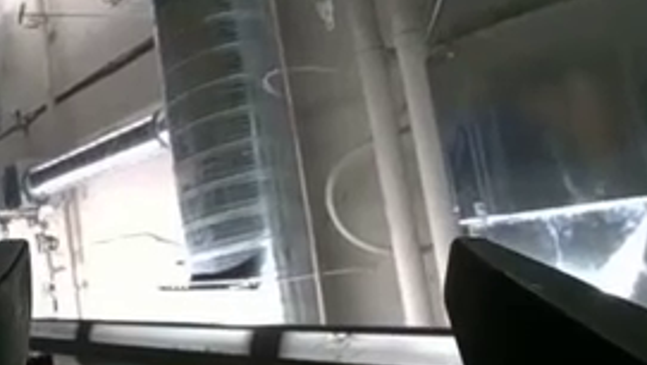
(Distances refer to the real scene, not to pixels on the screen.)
The distance from the spot at column 383, row 118 to the spot at column 383, row 332 is 1.0 metres.
distance from the spot at column 342, row 211 to the spot at column 275, row 335 is roughly 0.8 metres
The spot at column 383, row 118 sits 2.5 metres from the camera.
Seen from the camera, of the spot at column 216, row 256 and the spot at column 60, row 1 the further one is the spot at column 60, row 1.
